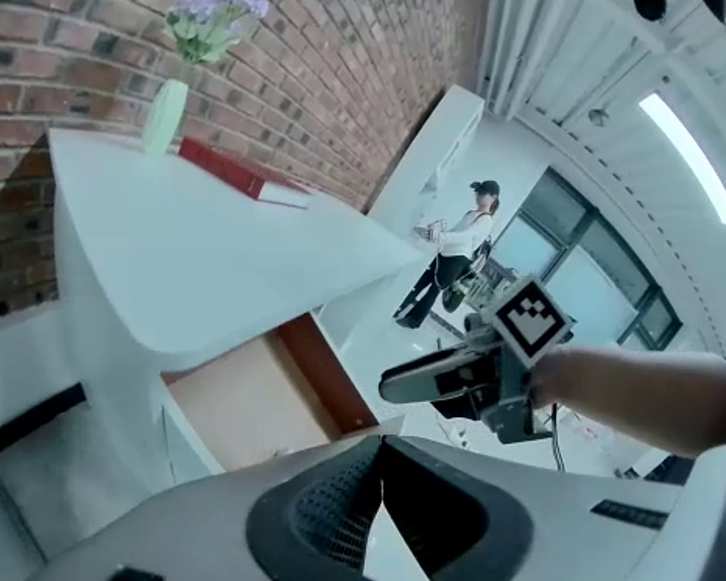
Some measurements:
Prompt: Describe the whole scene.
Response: A white cabinet with an open, empty-looking drawer stands by a brick wall, with a pale green vase of purple flowers and a red book on top. A robotic gripper with a square marker is held out beside it, with an arm reaching in from the right. In the background, a person in a dark cap, a light top and dark trousers stands in a bright room with windows.

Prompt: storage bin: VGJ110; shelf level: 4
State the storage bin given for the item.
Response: The storage bin is VGJ110.

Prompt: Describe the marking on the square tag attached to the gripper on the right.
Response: It has a blocky black-and-white pattern, like a fiducial marker.

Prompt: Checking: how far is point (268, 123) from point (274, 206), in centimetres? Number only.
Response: 53.9

